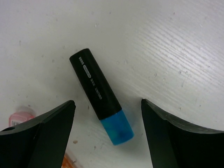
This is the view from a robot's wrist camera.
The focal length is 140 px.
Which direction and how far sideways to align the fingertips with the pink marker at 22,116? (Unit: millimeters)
Around 98 millimeters to the left.

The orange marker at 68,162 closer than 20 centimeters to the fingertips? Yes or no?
Yes

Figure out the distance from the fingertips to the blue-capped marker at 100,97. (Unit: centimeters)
Around 1.4 centimeters, I'd say.

